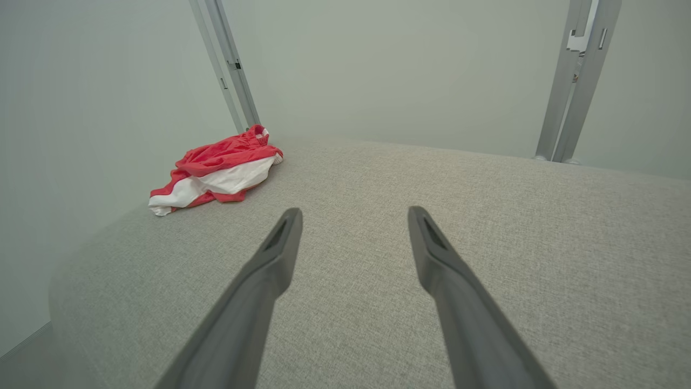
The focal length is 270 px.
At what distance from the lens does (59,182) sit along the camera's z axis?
0.594m

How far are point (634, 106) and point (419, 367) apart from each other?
0.661 meters

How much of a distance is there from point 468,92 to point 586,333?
588 mm

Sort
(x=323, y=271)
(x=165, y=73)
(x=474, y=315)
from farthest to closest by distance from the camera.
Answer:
(x=165, y=73) > (x=323, y=271) > (x=474, y=315)

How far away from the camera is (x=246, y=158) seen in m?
0.384

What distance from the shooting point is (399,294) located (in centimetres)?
21.8

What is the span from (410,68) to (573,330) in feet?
2.129

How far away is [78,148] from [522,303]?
90.1 centimetres

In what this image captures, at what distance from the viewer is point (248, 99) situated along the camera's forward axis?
1031 millimetres

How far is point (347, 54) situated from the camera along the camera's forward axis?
745mm

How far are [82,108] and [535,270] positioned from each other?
3.010 ft

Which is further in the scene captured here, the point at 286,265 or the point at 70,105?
the point at 70,105

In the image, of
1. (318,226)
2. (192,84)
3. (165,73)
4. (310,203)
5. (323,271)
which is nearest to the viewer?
(323,271)

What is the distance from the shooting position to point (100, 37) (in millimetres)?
613

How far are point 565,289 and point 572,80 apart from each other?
52.9 cm

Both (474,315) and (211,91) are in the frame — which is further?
(211,91)

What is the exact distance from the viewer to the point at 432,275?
82 mm

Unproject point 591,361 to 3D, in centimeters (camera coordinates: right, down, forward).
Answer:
(15.3, 10.5, 15.6)

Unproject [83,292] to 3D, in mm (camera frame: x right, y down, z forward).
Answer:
(-317, 121, 307)

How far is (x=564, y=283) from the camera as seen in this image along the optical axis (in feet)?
0.657

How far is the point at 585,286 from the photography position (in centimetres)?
19.5

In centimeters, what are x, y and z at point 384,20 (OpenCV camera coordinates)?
(9.6, -42.5, 65.0)

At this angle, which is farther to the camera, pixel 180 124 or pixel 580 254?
pixel 180 124
